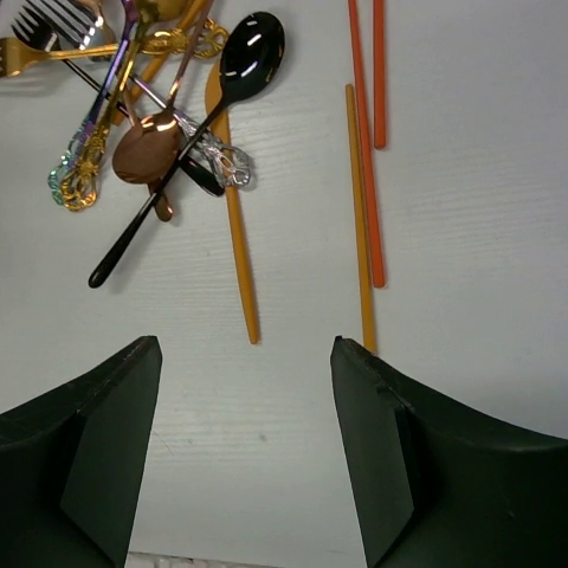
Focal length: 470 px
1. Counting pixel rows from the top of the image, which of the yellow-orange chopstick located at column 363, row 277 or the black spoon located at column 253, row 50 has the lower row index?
the black spoon
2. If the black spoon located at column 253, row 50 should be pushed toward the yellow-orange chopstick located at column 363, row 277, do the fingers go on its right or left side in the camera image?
left
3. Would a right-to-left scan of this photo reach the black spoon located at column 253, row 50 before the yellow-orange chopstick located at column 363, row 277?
no
